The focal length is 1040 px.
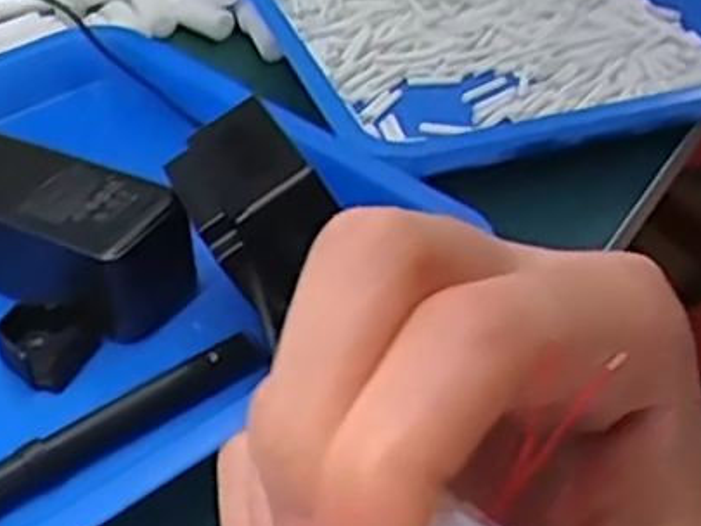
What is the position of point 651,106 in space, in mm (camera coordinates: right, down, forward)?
(152, -79, 547)

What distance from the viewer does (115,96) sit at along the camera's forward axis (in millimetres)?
595

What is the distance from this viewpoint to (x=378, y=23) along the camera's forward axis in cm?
63.3

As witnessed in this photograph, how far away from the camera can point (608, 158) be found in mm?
599

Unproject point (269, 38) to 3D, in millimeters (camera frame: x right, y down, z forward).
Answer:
(-49, -133, 621)

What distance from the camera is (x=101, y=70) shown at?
594mm

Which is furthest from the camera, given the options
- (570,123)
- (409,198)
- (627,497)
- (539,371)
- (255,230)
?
(570,123)

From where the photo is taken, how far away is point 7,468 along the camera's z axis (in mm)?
362

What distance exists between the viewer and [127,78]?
58.4 centimetres

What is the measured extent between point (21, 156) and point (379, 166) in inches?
6.44

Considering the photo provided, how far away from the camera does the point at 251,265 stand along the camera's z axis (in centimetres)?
37.5

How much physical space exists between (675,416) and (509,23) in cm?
49.9

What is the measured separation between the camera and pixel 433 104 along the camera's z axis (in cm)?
58.4

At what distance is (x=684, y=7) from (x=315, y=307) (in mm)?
559

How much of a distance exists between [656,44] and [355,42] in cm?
16.8

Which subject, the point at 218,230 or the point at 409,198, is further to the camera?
the point at 409,198

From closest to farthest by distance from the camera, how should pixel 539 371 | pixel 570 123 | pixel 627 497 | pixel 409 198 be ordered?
pixel 539 371
pixel 627 497
pixel 409 198
pixel 570 123

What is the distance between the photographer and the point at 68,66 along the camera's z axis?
0.607 m

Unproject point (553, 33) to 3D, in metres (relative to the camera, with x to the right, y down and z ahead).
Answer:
(0.117, -0.133, 0.622)

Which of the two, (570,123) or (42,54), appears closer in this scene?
(570,123)

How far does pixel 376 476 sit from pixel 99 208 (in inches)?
12.96

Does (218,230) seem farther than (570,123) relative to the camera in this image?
No

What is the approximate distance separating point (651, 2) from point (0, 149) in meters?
0.400
